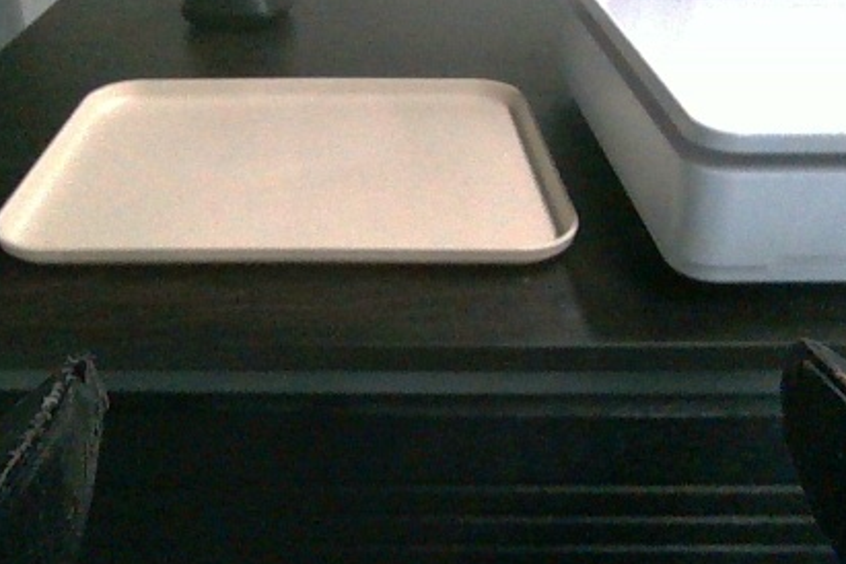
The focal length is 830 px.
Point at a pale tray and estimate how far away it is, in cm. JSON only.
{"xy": [167, 169], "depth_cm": 50.0}
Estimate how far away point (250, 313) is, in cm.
37.9
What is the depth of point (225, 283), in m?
0.40
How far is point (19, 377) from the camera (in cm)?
36.8
